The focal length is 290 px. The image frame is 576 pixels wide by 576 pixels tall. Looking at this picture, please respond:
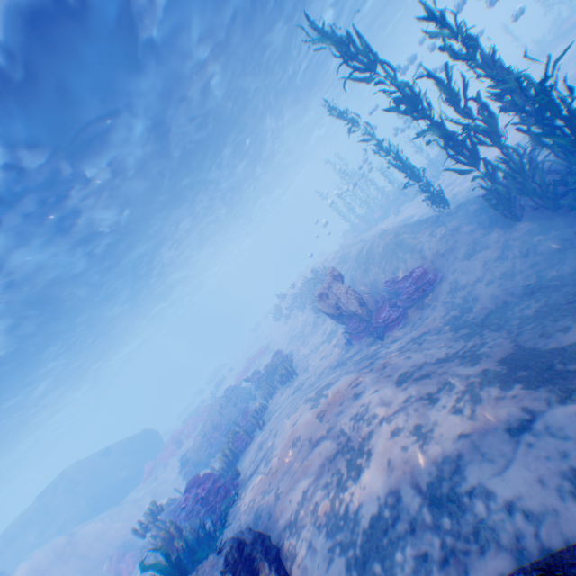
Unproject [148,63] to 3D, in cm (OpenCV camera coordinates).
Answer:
(-484, -782, 1003)

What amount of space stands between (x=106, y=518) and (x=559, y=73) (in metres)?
37.6

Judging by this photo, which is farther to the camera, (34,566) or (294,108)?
(294,108)

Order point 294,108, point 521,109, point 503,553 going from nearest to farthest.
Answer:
1. point 503,553
2. point 521,109
3. point 294,108

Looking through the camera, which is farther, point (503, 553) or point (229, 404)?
point (229, 404)

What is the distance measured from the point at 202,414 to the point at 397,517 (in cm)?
2351

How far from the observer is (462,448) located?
11.7 ft

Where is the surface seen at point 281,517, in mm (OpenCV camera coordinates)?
(-123, 4198, 5258)

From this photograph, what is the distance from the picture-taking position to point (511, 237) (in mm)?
7941

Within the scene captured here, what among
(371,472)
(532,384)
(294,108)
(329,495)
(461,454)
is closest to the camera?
(461,454)

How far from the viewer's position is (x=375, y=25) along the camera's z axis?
2675 cm

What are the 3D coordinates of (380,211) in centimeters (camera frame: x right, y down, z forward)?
(894, -737, 2791)

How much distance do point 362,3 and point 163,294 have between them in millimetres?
33926

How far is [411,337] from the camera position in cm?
868

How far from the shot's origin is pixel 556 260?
6516mm

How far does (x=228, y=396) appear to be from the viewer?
64.0 ft

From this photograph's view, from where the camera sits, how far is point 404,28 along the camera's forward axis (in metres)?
36.6

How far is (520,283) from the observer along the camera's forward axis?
688cm

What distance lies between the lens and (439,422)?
4.12 m

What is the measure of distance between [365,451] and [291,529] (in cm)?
184

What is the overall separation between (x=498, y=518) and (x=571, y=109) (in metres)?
7.06

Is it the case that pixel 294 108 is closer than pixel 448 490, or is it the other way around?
pixel 448 490

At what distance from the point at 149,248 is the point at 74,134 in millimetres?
13062
